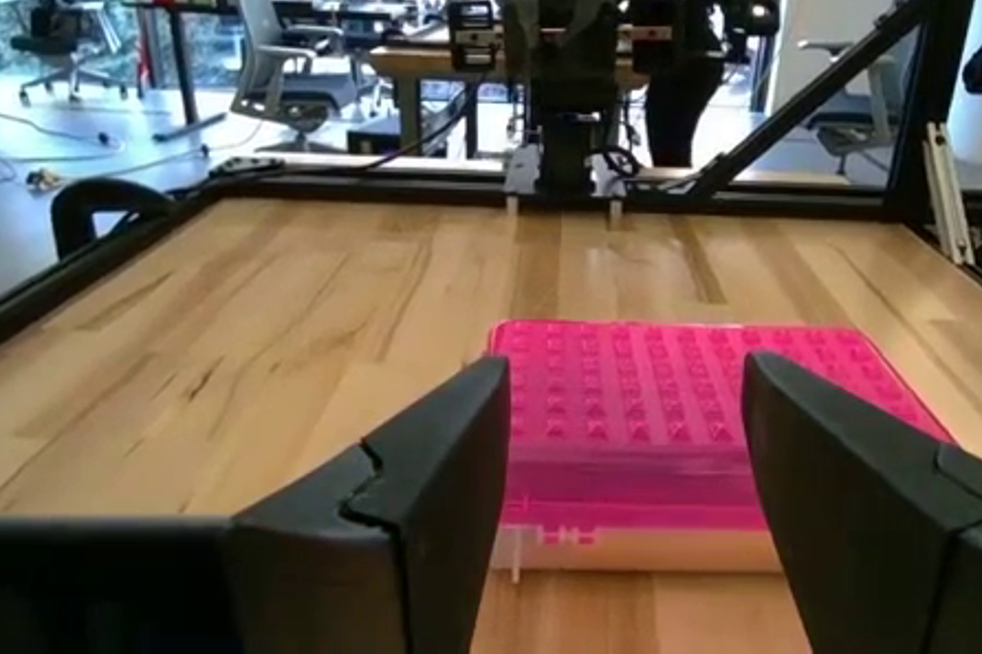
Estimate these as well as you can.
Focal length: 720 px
How far ahead along the tool axis is the pink studded lid at (628, 448) from the TCP? 14.5 cm
